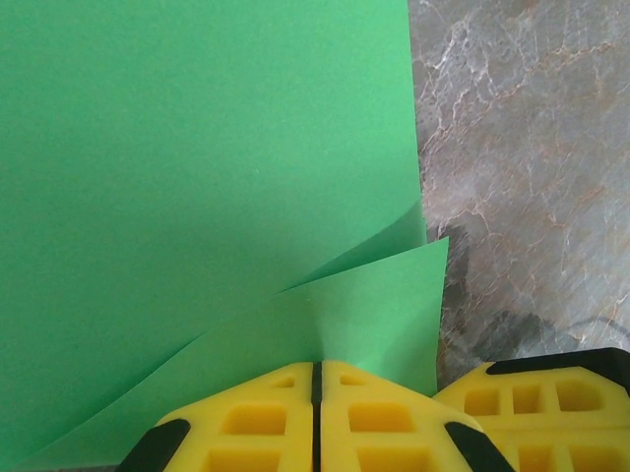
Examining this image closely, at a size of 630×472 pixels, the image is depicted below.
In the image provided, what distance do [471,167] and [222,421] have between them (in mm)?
88

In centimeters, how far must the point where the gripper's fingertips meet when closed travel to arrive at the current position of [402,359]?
3.0

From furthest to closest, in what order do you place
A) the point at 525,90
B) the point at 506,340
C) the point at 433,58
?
the point at 506,340
the point at 525,90
the point at 433,58

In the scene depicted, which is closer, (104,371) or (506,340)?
(104,371)

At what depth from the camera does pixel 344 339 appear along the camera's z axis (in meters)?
0.095

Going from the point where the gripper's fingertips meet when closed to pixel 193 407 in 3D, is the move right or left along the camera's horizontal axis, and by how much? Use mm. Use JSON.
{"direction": "left", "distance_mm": 22}

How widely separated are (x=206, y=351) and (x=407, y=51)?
75 mm

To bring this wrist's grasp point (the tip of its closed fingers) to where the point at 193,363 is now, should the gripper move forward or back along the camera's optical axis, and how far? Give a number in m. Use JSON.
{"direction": "back", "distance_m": 0.021}

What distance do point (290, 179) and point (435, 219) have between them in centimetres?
4.7

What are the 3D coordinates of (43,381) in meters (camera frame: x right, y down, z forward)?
(-0.042, 0.023, 0.061)

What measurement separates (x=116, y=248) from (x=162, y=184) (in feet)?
0.041

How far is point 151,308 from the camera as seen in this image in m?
0.067

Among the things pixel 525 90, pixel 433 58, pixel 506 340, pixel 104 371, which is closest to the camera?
pixel 104 371

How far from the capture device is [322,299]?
8.7 centimetres

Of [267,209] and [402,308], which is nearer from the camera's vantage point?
[267,209]

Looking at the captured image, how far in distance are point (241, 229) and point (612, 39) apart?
0.143 metres

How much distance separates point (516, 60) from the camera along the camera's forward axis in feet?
0.342

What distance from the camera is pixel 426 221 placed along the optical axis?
10.2 cm

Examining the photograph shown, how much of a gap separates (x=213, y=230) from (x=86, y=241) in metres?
0.020

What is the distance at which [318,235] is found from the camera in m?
0.083

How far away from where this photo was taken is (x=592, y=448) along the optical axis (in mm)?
88

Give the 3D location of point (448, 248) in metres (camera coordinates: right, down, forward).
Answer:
(0.039, 0.003, 0.110)

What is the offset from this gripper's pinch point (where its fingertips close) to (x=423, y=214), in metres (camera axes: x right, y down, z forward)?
(0.028, -0.040, 0.007)

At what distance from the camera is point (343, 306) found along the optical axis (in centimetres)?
9.1

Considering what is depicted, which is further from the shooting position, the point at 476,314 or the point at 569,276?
the point at 569,276

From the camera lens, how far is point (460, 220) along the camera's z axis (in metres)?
0.110

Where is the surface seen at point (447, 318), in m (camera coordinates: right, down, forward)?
(0.043, 0.025, 0.120)
